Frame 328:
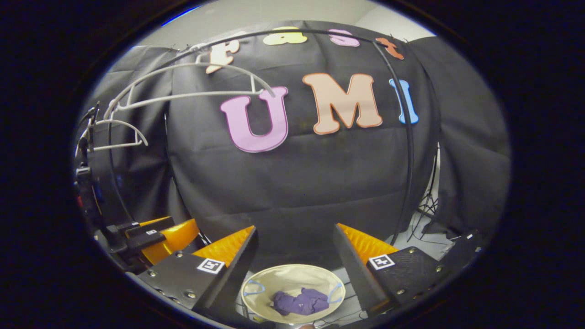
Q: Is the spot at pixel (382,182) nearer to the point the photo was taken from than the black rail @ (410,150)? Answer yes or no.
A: No
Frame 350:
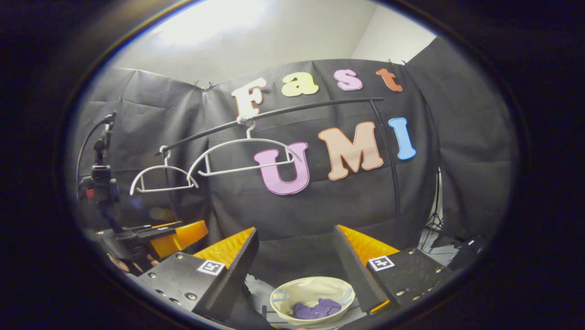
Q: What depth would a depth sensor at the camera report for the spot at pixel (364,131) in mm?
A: The depth is 751 millimetres.
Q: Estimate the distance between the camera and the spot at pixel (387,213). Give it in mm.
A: Depth: 714 millimetres.
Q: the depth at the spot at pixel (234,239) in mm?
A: Looks like 114 millimetres.
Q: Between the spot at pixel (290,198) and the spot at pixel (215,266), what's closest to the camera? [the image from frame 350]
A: Pretty sure it's the spot at pixel (215,266).
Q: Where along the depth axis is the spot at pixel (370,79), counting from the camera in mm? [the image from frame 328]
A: Around 521 millimetres.
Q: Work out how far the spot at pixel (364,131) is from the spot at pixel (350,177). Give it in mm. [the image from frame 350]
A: About 305 millimetres apart.
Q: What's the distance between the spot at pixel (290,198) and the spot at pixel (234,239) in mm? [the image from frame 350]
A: My estimate is 695 millimetres.
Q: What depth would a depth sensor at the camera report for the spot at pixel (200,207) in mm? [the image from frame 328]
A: Approximately 592 millimetres.
